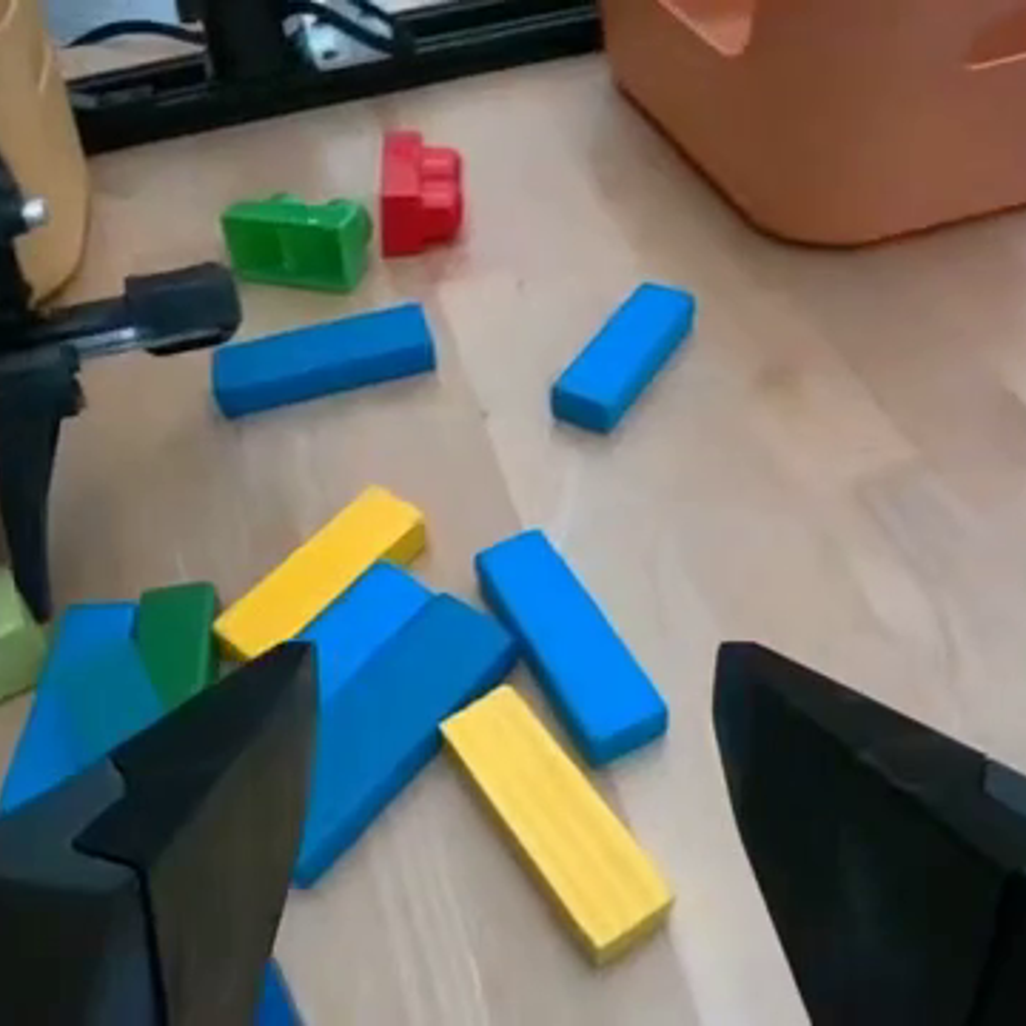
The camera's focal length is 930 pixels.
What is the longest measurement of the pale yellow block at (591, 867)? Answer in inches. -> Around 2.8 inches, longest side.
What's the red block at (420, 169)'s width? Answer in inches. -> My estimate is 1.5 inches.
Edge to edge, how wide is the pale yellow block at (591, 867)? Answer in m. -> That'd be about 0.026 meters.
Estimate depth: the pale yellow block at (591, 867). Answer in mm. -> Around 225 millimeters.
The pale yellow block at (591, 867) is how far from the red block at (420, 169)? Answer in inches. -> Estimated: 13.0 inches.
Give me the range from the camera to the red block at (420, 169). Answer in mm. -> Its depth is about 435 millimeters.
